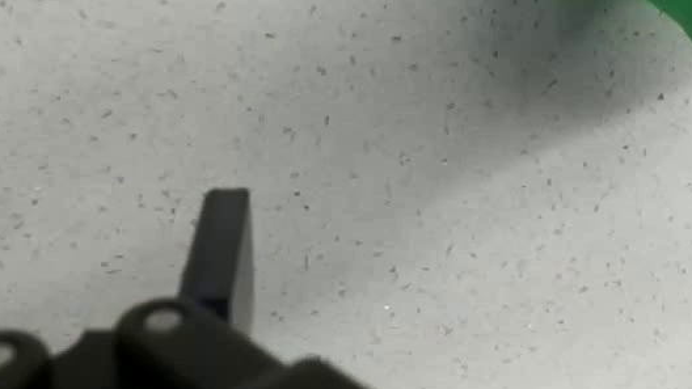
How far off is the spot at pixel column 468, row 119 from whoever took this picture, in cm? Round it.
34 cm
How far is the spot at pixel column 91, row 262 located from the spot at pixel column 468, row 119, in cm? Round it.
14 cm
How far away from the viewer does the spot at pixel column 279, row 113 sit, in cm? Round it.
32 cm
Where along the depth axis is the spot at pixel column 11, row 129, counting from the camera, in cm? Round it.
30 cm
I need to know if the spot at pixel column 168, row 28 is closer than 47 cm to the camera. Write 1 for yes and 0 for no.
1
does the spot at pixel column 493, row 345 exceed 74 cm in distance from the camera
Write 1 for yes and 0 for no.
0
